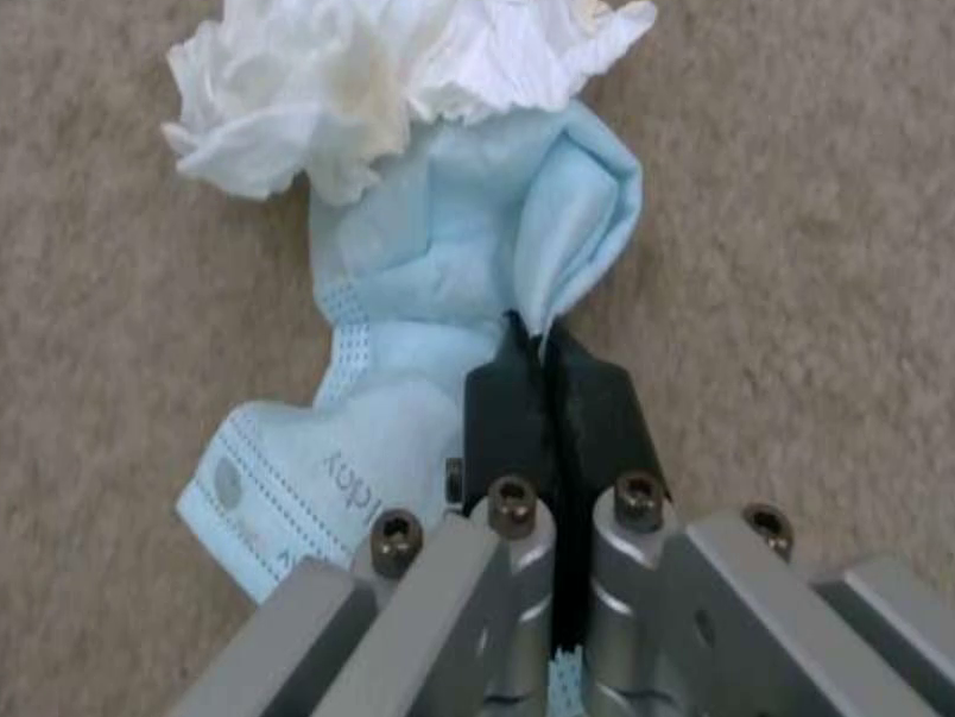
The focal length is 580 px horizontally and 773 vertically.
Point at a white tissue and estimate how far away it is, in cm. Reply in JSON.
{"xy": [359, 30], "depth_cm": 11.8}
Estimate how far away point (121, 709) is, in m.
0.12
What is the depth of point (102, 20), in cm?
15.7
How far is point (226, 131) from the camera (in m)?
0.12
